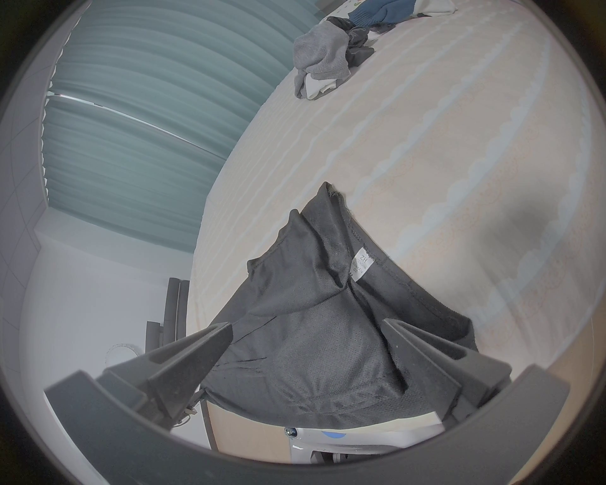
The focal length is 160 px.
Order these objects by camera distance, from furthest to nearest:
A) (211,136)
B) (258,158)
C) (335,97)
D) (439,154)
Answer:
1. (211,136)
2. (258,158)
3. (335,97)
4. (439,154)

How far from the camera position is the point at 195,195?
5.254 feet

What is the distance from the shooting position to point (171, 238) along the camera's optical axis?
1.925 metres

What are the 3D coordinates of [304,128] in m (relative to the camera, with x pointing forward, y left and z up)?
(0.305, -0.003, 0.244)

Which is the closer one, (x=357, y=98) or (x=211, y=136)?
(x=357, y=98)

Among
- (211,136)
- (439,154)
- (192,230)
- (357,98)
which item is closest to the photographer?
(439,154)

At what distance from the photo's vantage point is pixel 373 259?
0.137 meters

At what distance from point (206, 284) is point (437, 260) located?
636 millimetres

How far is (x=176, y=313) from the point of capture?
1679mm

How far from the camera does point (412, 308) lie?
0.099 meters

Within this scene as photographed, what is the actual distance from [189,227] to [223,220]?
181.2 centimetres

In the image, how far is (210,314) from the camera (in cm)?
43.1

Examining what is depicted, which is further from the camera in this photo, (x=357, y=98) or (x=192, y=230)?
(x=192, y=230)

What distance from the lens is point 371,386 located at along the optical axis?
0.088 metres

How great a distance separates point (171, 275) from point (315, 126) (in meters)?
2.518

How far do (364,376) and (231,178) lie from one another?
2.745ft

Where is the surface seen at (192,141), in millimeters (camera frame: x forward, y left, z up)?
(1167, 1010, 923)

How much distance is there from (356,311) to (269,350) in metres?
0.136

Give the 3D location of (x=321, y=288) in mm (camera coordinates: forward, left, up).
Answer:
(141, -17, -40)

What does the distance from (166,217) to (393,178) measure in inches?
92.97

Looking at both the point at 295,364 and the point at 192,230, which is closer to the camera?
the point at 295,364

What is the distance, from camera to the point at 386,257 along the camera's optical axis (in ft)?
0.426

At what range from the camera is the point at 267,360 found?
177 millimetres
